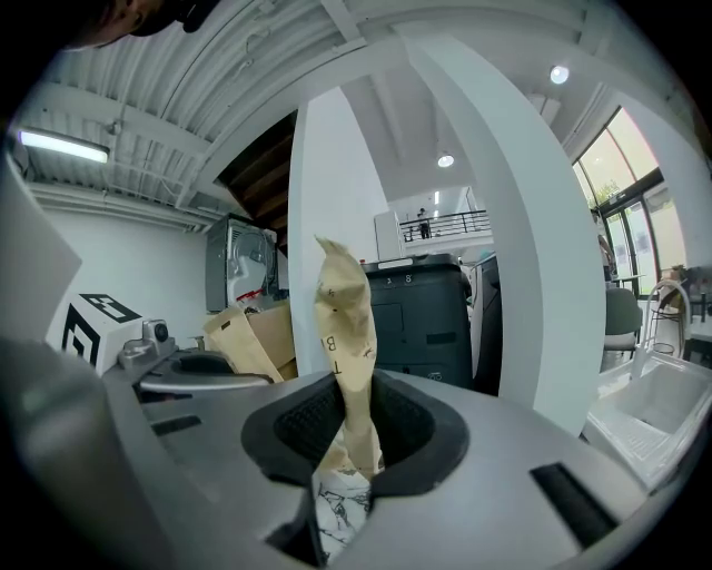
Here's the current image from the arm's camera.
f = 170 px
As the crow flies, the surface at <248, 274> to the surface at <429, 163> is 5598 millimeters.
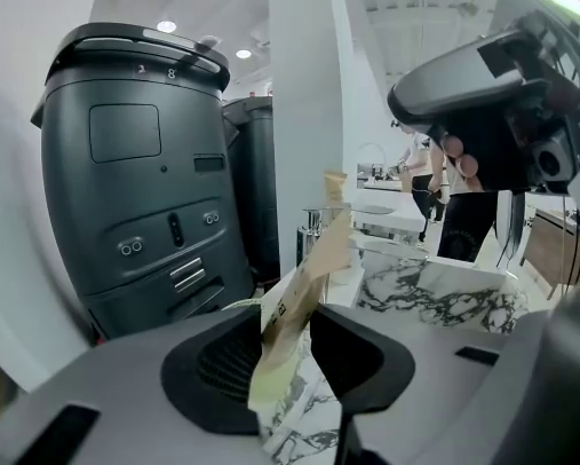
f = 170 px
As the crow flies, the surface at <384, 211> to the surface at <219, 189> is 650 millimeters.
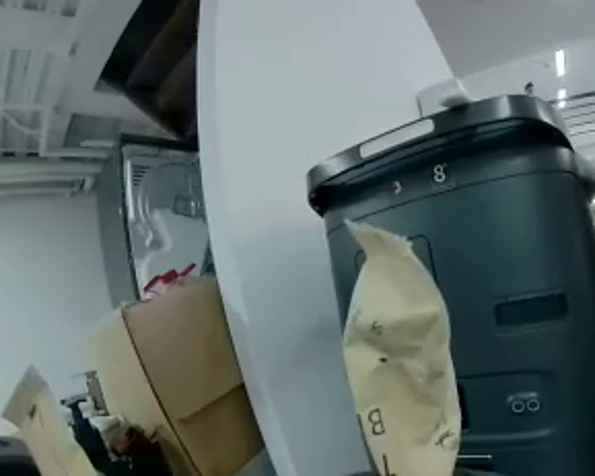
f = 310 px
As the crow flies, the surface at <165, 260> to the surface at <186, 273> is 302 millimeters.
